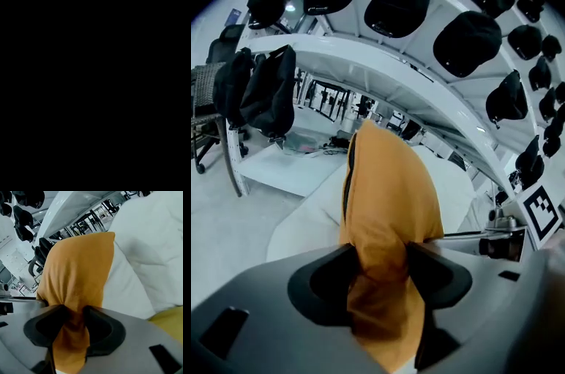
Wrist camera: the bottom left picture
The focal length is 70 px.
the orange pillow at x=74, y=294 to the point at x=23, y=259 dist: 386.5 cm
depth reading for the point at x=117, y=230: 19.2 cm
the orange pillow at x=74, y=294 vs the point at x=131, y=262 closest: the orange pillow at x=74, y=294
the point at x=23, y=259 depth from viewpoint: 200.8 cm
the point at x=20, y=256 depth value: 191.0 cm
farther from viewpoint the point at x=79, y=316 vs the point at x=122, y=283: the point at x=122, y=283
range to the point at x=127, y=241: 17.9 cm
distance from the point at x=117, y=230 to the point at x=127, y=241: 5.8 cm
